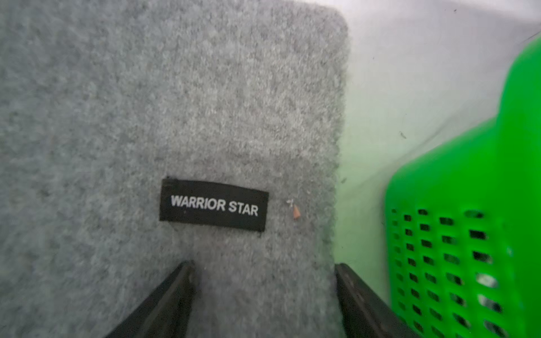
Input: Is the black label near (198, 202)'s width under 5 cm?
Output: yep
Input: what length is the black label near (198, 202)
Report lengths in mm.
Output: About 55 mm.
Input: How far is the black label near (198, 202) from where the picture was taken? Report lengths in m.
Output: Maybe 0.098 m.
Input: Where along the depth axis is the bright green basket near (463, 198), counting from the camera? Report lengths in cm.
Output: Somewhere near 7.4 cm.
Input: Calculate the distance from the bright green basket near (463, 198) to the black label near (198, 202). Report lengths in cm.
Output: Approximately 11.6 cm.
